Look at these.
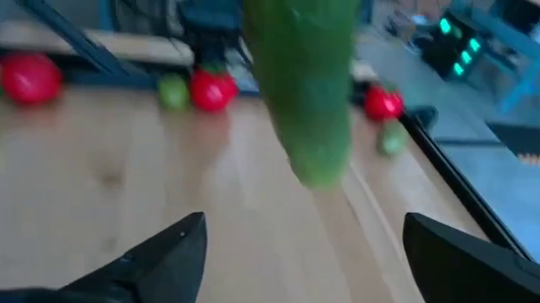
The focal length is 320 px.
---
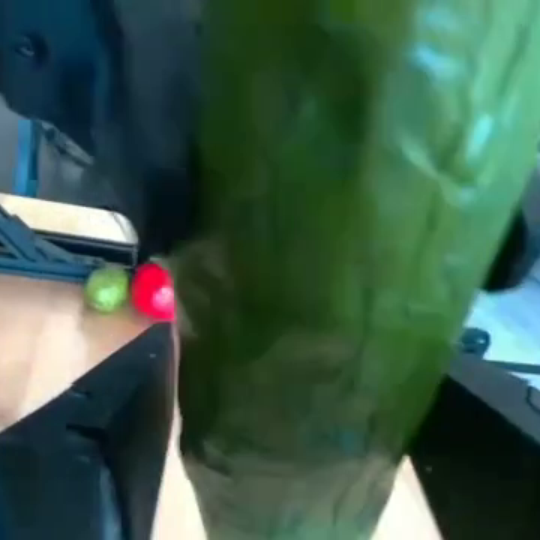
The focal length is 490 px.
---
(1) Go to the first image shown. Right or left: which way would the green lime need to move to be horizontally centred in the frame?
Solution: right
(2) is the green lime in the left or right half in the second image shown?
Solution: left
